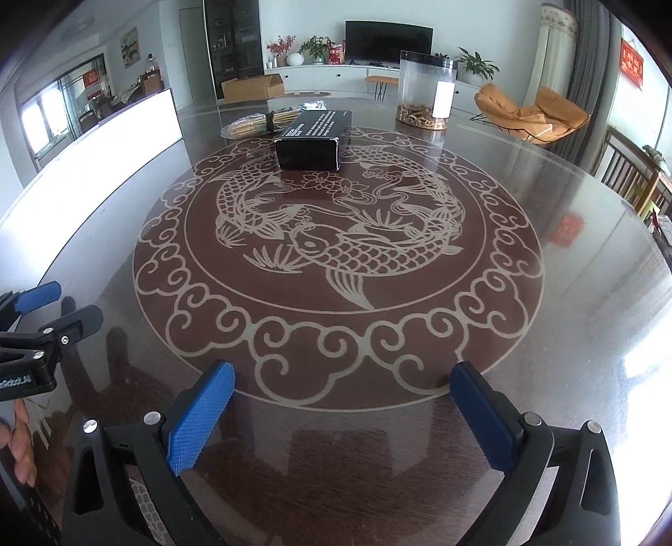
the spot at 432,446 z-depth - 3.7in
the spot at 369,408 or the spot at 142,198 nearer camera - The spot at 369,408
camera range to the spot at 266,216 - 7.2in
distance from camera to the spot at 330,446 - 3.8in
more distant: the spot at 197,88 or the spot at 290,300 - The spot at 197,88
